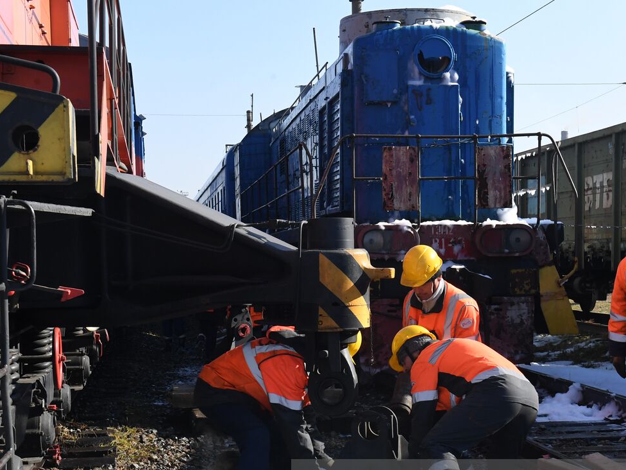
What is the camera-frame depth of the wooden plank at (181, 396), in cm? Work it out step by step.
Opposite edges: (169, 397), (194, 397)
Real span parallel to the image plane ≈ 21.3 cm
Span in the image = 194 - 169 = 25 px
Focal length ≈ 800 px
Depth = focal length · real span / span in the image = 800 · 21.3 / 25 = 681.6 cm
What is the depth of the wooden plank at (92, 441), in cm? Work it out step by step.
Opposite edges: (64, 443), (114, 439)
Real span parallel to the image plane ≈ 38.2 cm
Span in the image = √((114 - 64)² + (443 - 439)²) = 50 px
Depth = focal length · real span / span in the image = 800 · 38.2 / 50 = 611.2 cm
